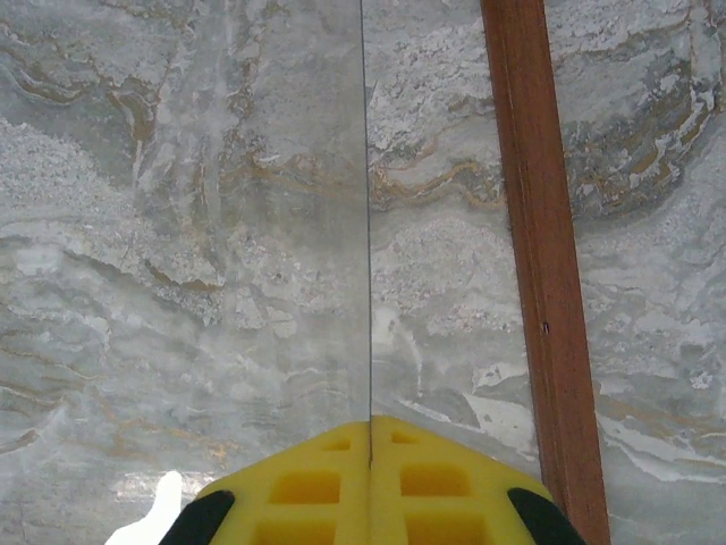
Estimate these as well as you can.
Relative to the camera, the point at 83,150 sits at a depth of 210 mm.
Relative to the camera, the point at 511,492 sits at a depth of 62 mm.
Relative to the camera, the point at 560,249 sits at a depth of 187 mm.
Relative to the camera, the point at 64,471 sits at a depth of 217 mm.
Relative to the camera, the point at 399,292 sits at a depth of 202 mm.
